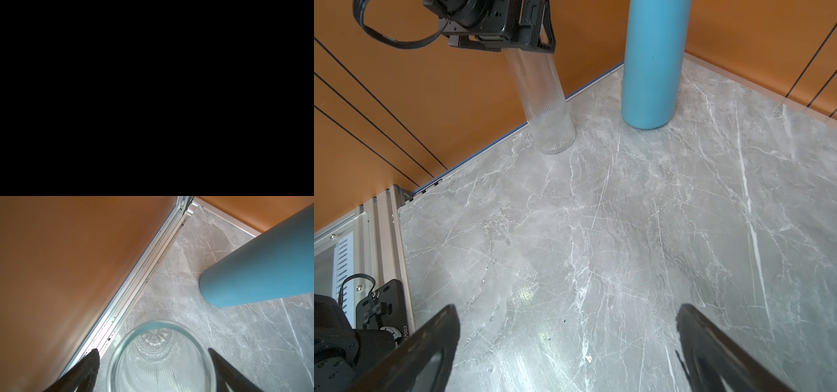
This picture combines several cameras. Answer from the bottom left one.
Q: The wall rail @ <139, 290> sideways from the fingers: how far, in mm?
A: 33 mm left
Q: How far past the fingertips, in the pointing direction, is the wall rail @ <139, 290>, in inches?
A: ~7.8 in
